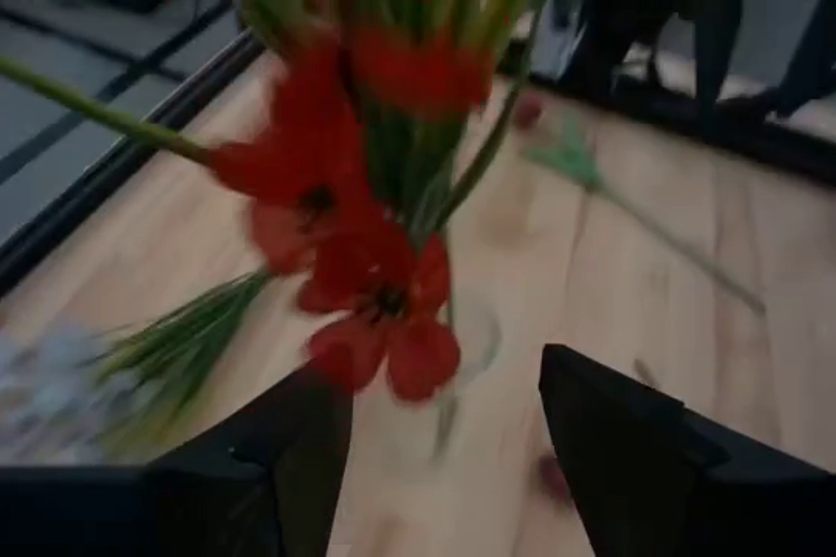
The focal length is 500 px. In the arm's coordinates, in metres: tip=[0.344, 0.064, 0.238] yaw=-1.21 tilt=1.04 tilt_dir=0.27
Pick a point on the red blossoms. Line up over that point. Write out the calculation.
Red blossoms: pixel (373, 294)
Spot straight below the gripper: (448, 385)
Error right in the image ~ -0.019 m
Error up in the image ~ 0.017 m
Image right, in the arm's axes = (cos(yaw), sin(yaw)) = (cos(-1.21), sin(-1.21)) = (0.353, -0.936)
Image up, in the arm's axes = (-sin(yaw), cos(yaw)) = (0.936, 0.353)
Move = error right * image right + error up * image up = -0.019 * (0.353, -0.936) + 0.017 * (0.936, 0.353) = (0.009, 0.024) m
Target = tip + move = (0.344, 0.064) + (0.009, 0.024) = (0.353, 0.088) m
Length of the move = sqrt(0.009**2 + 0.024**2) = 0.026 m
Lined up before the move (within 0.02 m)? 0.026 >= 0.02, so no
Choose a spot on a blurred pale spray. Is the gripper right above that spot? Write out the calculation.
Blurred pale spray: pixel (17, 398)
Spot straight below the gripper: (448, 385)
Error right in the image ~ -0.211 m
Error up in the image ~ 0.078 m, after correcting for the viewing angle (in raw pixels, the point is below the landing spot)
Image right, in the arm's axes = (cos(yaw), sin(yaw)) = (cos(-1.21), sin(-1.21)) = (0.353, -0.936)
Image up, in the arm's axes = (-sin(yaw), cos(yaw)) = (0.936, 0.353)
Move = error right * image right + error up * image up = -0.211 * (0.353, -0.936) + 0.078 * (0.936, 0.353) = (-0.001, 0.225) m
Target = tip + move = (0.344, 0.064) + (-0.001, 0.225) = (0.343, 0.289) m
Length of the move = sqrt((-0.001)**2 + 0.225**2) = 0.225 m
Lined up (within 0.02 m)? 0.225 >= 0.02, so no
